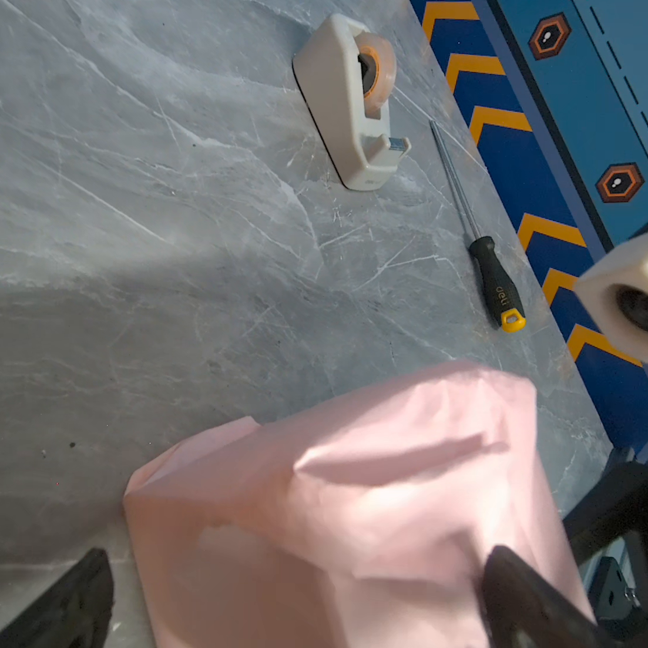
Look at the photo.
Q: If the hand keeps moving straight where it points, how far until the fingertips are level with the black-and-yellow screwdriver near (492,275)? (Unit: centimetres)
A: About 33.1 centimetres
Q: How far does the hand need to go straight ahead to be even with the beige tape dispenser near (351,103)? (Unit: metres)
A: About 0.289 metres
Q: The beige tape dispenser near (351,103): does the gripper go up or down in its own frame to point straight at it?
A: Up
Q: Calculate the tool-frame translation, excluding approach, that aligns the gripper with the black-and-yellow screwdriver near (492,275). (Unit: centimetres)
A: 20.3 centimetres to the right; 3.4 centimetres down
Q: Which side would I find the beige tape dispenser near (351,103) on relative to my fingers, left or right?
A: Right
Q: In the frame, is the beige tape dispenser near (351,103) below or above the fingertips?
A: Above
